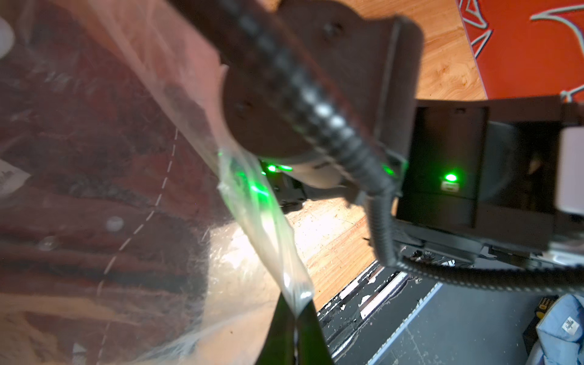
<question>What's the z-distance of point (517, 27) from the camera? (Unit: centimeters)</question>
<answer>about 43 cm</answer>
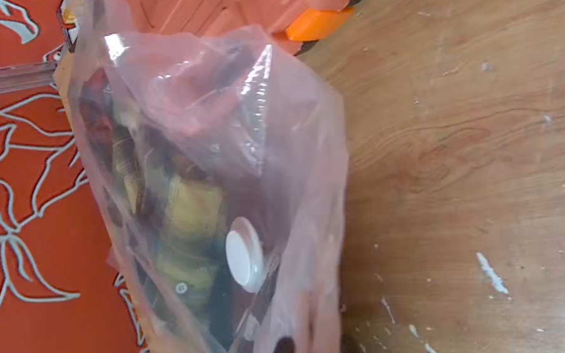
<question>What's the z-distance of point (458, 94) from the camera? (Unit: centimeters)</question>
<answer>about 25 cm</answer>
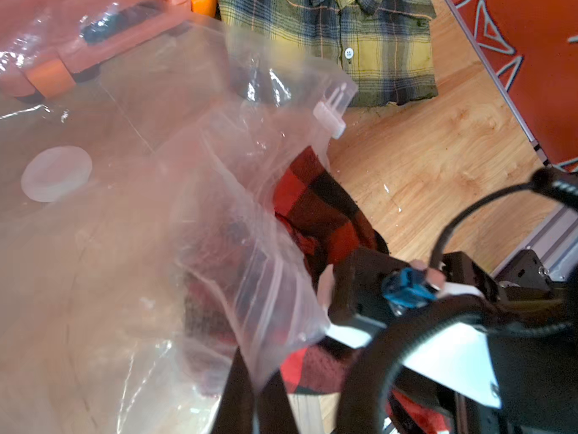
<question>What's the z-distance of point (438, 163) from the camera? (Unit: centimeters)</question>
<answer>about 46 cm</answer>
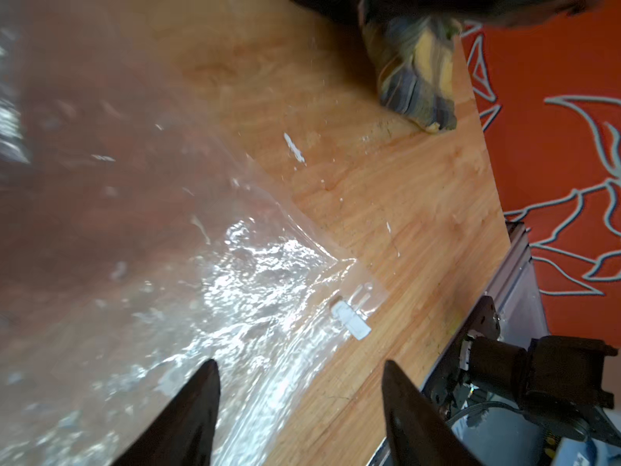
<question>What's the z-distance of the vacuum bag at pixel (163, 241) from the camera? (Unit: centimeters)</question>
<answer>about 16 cm</answer>
